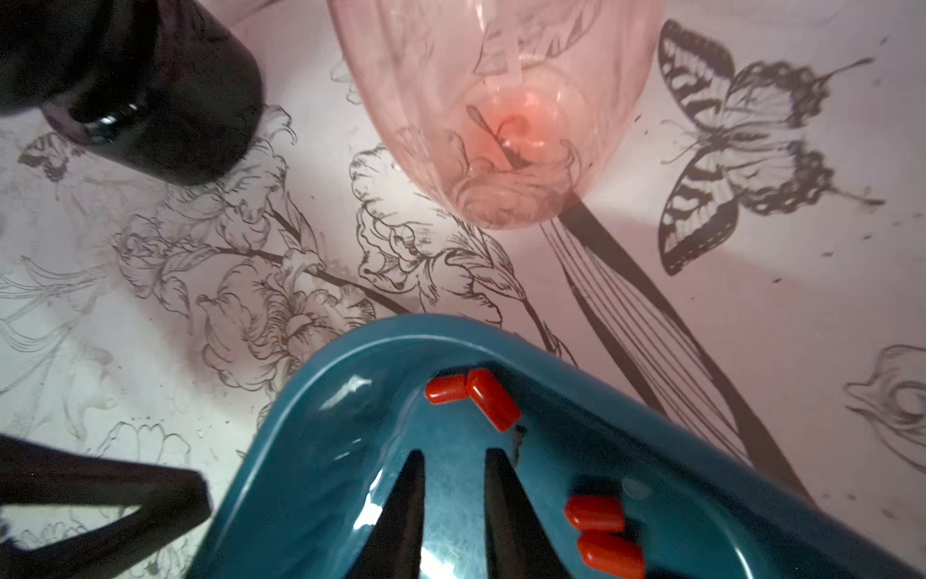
[request] The blue tray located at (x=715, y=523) is the target. How far do I shift sideways and vertically to align?
[reply] right: 85 millimeters, down: 25 millimeters
[request] Find the distance between the blue tray and the camera.
[reply] 106 millimeters
